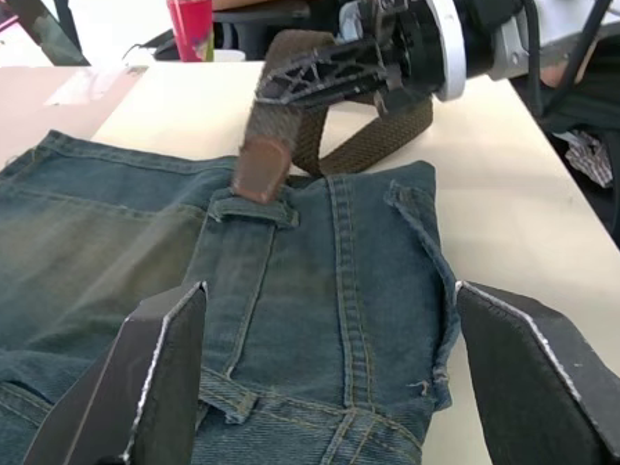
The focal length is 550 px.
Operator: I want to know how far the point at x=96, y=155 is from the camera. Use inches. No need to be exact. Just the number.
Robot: 18
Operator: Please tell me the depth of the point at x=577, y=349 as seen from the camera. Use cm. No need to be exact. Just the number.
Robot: 7
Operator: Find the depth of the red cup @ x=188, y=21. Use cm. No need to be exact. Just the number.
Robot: 102
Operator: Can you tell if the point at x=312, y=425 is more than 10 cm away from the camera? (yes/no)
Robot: yes
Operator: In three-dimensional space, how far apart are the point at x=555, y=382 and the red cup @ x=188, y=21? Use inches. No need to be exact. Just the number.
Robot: 42
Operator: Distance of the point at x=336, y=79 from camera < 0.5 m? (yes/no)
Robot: yes
